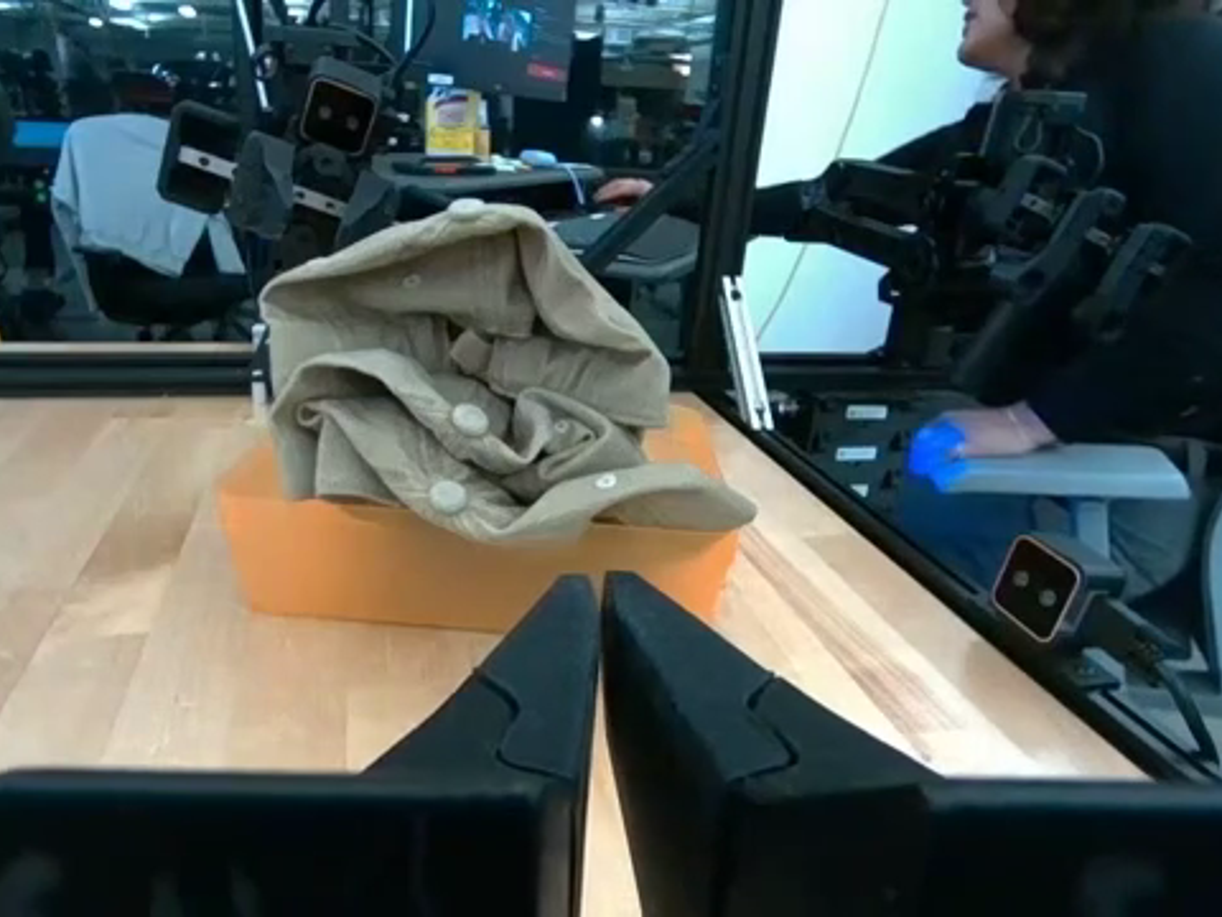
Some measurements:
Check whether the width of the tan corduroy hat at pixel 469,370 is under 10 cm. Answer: no
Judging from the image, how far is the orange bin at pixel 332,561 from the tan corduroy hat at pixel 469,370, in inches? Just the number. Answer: 4.7
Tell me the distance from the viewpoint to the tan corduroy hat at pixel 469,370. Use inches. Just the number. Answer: 16.7
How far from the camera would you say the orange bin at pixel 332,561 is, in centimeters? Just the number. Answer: 41.3
